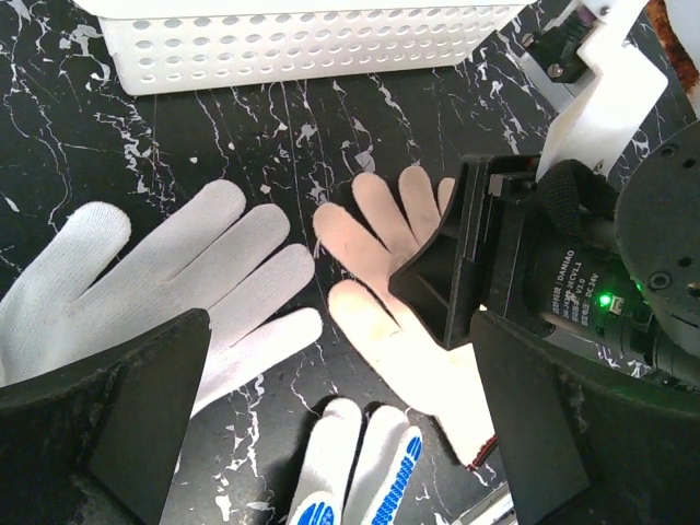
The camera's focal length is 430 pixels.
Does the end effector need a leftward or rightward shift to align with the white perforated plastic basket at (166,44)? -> left
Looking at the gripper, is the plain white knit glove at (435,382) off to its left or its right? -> right
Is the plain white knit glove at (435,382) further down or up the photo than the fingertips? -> down
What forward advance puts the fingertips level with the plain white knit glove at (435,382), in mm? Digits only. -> 46
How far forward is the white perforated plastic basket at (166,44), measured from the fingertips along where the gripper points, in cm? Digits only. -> 15.6
